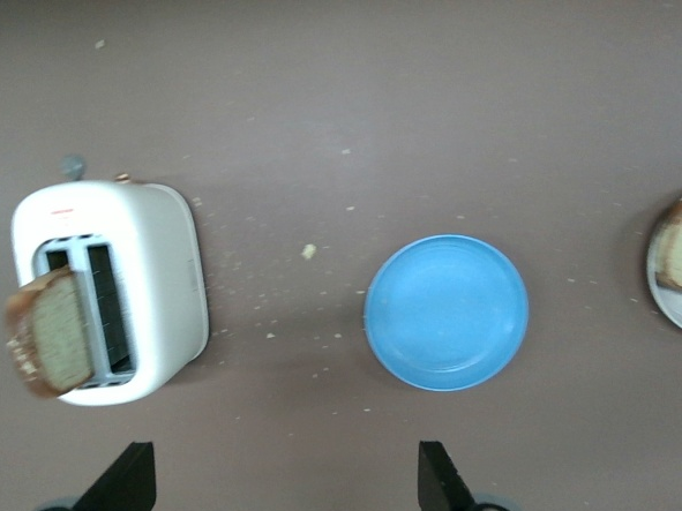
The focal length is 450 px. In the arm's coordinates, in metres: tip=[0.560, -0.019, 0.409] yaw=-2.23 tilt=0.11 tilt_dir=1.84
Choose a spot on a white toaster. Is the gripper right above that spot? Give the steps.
White toaster: pixel (126, 237)
Spot straight below the gripper: (328, 273)
Offset right in the picture: about -0.182 m
Offset up in the picture: about 0.063 m
Picture right, in the arm's axes = (cos(yaw), sin(yaw)) = (cos(-2.23), sin(-2.23)) = (-0.612, -0.790)
Picture up, in the arm's axes = (-sin(yaw), cos(yaw)) = (0.790, -0.612)
Move = offset right * picture right + offset up * picture up = -0.182 * (-0.612, -0.790) + 0.063 * (0.790, -0.612) = (0.161, 0.105) m
New position = tip + move = (0.560, -0.019) + (0.161, 0.105) = (0.721, 0.086) m
Length of the move = sqrt(0.161^2 + 0.105^2) = 0.192 m
Lined up (within 0.02 m)? 0.192 >= 0.02, so no
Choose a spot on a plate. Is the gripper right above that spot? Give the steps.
Plate: pixel (447, 300)
Spot straight below the gripper: (328, 273)
Offset right in the picture: about 0.150 m
Offset up in the picture: about -0.035 m
Picture right, in the arm's axes = (cos(yaw), sin(yaw)) = (cos(-2.23), sin(-2.23)) = (-0.612, -0.790)
Picture up, in the arm's axes = (-sin(yaw), cos(yaw)) = (0.790, -0.612)
Move = offset right * picture right + offset up * picture up = 0.150 * (-0.612, -0.790) + (-0.035) * (0.790, -0.612) = (-0.119, -0.097) m
New position = tip + move = (0.560, -0.019) + (-0.119, -0.097) = (0.441, -0.116) m
Length of the move = sqrt((-0.119)^2 + (-0.097)^2) = 0.154 m
Lined up (within 0.02 m)? 0.154 >= 0.02, so no
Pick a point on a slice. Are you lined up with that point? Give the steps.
Slice: pixel (44, 320)
Spot straight below the gripper: (328, 273)
Offset right in the picture: about -0.236 m
Offset up in the picture: about -0.003 m
Picture right, in the arm's axes = (cos(yaw), sin(yaw)) = (cos(-2.23), sin(-2.23)) = (-0.612, -0.790)
Picture up, in the arm's axes = (-sin(yaw), cos(yaw)) = (0.790, -0.612)
Move = offset right * picture right + offset up * picture up = -0.236 * (-0.612, -0.790) + (-0.003) * (0.790, -0.612) = (0.142, 0.188) m
New position = tip + move = (0.560, -0.019) + (0.142, 0.188) = (0.702, 0.169) m
Length of the move = sqrt(0.142^2 + 0.188^2) = 0.236 m
Lined up (within 0.02 m)? 0.236 >= 0.02, so no
